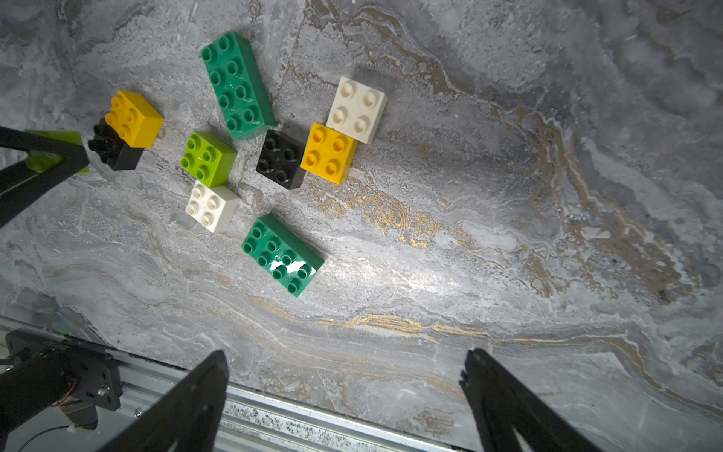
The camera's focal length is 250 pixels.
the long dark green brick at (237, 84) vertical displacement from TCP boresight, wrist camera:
up by 3.5 inches
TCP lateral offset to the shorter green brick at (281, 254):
left by 2.3 inches
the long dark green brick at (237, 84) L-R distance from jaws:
left by 3.4 inches
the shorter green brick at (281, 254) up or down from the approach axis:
down
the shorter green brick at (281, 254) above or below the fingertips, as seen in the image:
above
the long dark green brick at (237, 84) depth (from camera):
7.4 inches
